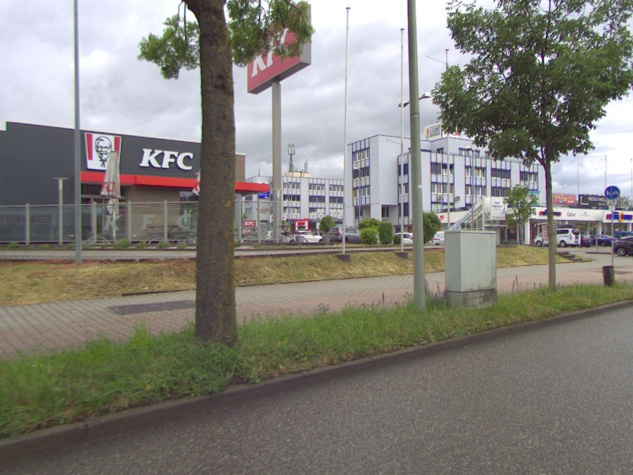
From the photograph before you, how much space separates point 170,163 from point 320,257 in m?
14.2

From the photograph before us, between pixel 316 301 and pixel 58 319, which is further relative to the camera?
pixel 316 301

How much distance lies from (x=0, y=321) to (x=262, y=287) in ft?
18.8

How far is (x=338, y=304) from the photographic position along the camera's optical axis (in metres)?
9.31

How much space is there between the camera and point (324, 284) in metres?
12.4

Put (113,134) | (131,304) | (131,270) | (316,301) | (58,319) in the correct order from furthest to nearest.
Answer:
(113,134), (131,270), (316,301), (131,304), (58,319)

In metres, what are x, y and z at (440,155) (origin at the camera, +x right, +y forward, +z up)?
(19.44, 74.16, 12.37)

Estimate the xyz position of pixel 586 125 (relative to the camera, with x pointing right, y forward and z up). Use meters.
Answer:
(5.39, 9.49, 2.15)

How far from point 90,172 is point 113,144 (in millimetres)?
2225

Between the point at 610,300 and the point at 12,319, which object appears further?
the point at 610,300

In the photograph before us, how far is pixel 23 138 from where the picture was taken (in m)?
22.0

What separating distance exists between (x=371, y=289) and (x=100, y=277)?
20.7 feet

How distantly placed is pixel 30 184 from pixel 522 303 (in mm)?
22416

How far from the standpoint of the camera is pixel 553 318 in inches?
315

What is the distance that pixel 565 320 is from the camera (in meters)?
8.21

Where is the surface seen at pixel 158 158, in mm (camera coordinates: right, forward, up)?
(-8622, 25392, 4132)

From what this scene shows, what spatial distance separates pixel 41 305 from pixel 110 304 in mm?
1232

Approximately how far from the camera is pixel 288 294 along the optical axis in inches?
418

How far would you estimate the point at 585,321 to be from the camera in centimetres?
820

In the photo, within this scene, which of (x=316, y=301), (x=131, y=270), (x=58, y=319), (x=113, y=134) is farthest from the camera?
(x=113, y=134)

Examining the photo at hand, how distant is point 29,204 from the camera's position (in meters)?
20.0

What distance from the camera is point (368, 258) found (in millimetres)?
16468
